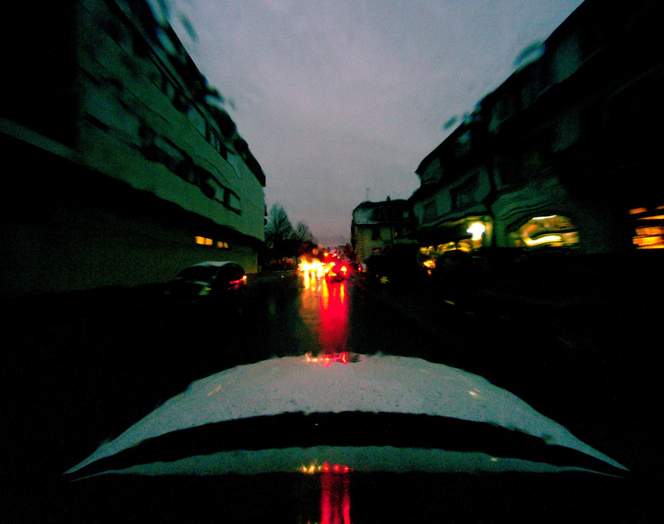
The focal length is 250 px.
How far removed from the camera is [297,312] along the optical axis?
7.56 metres

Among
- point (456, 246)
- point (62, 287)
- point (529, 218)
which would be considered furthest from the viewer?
point (456, 246)

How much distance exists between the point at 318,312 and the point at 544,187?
403 inches

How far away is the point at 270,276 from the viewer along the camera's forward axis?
2959 cm

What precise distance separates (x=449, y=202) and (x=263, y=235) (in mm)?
20568

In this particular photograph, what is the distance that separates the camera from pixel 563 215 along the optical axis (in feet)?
30.5

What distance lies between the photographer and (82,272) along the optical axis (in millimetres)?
7065

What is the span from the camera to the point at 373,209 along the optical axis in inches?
1427

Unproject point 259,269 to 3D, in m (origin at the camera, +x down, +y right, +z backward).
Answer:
(1.05, -9.13, -29.46)

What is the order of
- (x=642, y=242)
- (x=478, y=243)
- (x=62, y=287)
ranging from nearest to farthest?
(x=62, y=287)
(x=642, y=242)
(x=478, y=243)

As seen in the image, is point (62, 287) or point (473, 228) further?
point (473, 228)

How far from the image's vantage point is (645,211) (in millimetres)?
7363

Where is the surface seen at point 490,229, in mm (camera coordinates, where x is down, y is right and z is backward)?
(-1606, 8201, -13197)

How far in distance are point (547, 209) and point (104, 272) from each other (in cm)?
1594

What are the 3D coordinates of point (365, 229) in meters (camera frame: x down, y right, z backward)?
(-4.26, 4.02, -34.23)

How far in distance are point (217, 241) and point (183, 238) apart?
3.99 metres

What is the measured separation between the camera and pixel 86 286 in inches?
280

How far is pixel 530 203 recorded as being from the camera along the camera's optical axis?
10686mm

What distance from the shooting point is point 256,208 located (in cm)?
2307

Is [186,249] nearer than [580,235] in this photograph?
No

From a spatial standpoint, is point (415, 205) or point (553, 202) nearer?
point (553, 202)

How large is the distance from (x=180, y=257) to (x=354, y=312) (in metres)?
9.33

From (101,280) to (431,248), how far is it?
67.7 feet
